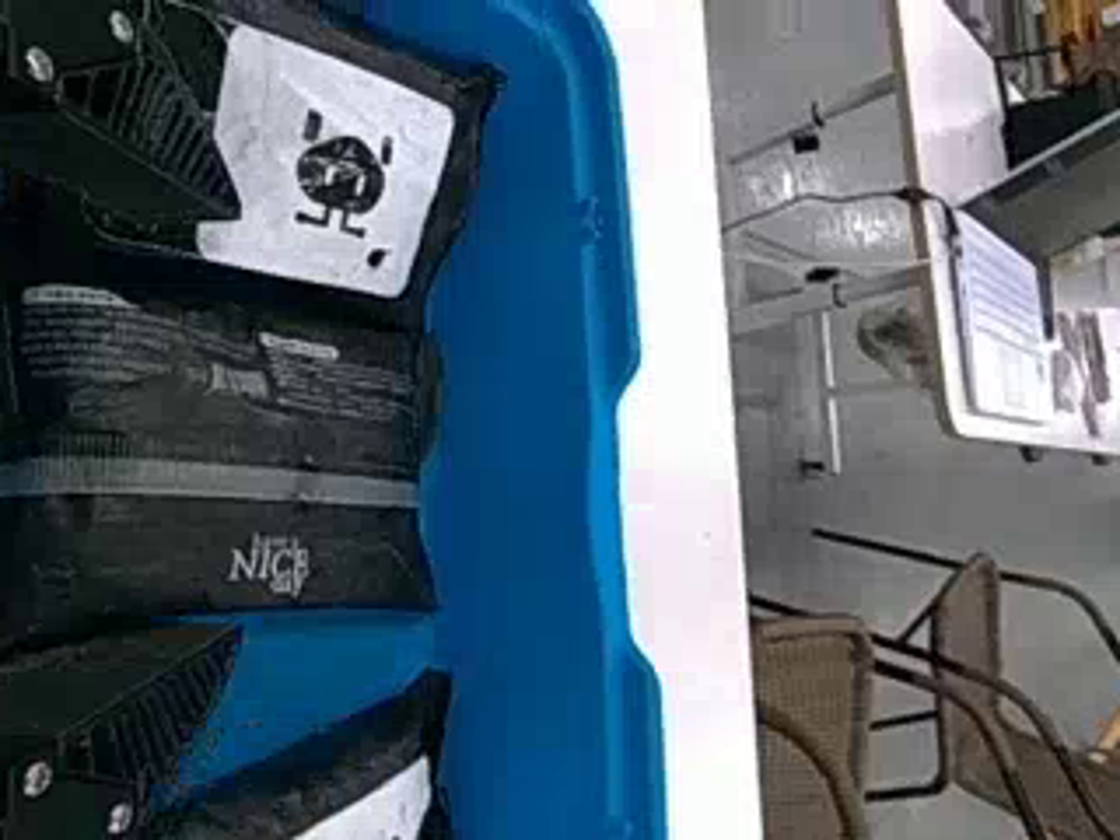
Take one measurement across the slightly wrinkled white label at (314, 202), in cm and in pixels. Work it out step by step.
True size ~ 5.5 cm
Opposite edges: (297, 279), (346, 64)
Size in the image = sqrt((346 - 297)**2 + (279 - 64)**2) = 221 px
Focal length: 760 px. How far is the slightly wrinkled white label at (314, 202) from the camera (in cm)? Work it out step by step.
Depth = focal length * true size / size in the image = 760 * 5.5 / 221 = 18.9 cm
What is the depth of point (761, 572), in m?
1.87
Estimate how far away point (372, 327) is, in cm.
22.9
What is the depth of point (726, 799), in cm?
37.4
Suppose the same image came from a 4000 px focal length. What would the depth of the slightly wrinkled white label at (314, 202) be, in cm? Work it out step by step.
Depth = focal length * true size / size in the image = 4000 * 5.5 / 221 = 99.5 cm
